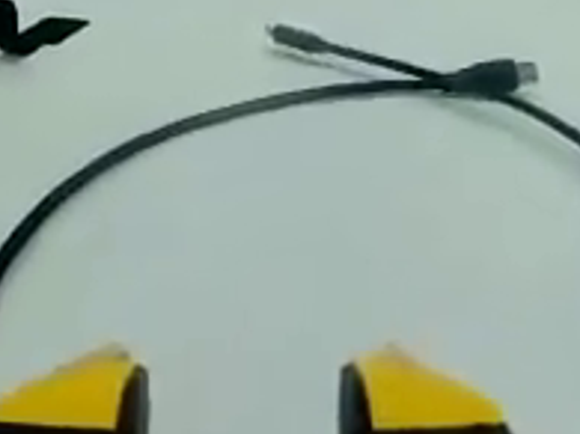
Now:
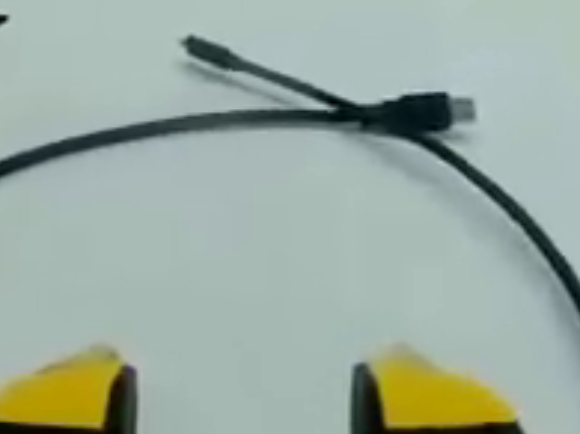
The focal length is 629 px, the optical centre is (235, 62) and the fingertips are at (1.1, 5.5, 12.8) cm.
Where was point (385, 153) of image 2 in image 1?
[470, 115]
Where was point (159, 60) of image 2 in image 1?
[246, 48]
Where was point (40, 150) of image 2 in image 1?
[157, 132]
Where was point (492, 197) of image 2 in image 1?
out of view
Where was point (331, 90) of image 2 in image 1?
[412, 62]
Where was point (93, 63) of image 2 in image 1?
[183, 56]
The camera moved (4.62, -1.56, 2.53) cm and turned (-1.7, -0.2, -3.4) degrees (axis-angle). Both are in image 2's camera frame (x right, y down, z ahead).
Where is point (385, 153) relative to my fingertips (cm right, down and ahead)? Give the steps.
In image 1: (470, 115)
Lens distortion: too large to triangulate
Estimated depth ≈ 25.3 cm
Right of the camera ≈ 6.2 cm
Down from the camera ≈ 3.8 cm
From the fingertips = (right, down, depth) - fingertips = (6.2, 3.8, 25.3) - (1.1, 5.5, 12.8) = (5.1, -1.7, 12.5) cm
Between the fingers? no
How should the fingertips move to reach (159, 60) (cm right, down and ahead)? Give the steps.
In image 1: (246, 48)
Lens distortion: small
Corrected for the turn = (246, 48) rotated by (1.7, 0.2, 3.4) degrees = (250, 30)
Shift in x = 250 - 159 = 91 px
Pixels from centre = 250 - 235 = 15 px
Depth = (focal length · move right - pixels from centre · move ahead) / shift = (629 · 4.62 - 15 · 2.53) / 91 = (2905.98 - 37.95) / 91 = 2868.03 / 91 = 31.5 cm
Right of the camera = (x - centre x) · depth / focal length = (159 - 235) · 31.5 / 629 = -3.8 cm
Down from the camera = (y - centre y) · depth / focal length = (60 - 62) · 31.5 / 629 = -0.1 cm
From the fingertips = (right, down, depth) - fingertips = (-3.8, -0.1, 31.5) - (1.1, 5.5, 12.8) = (-4.9, -5.6, 18.7) cm
Between the fingers? no
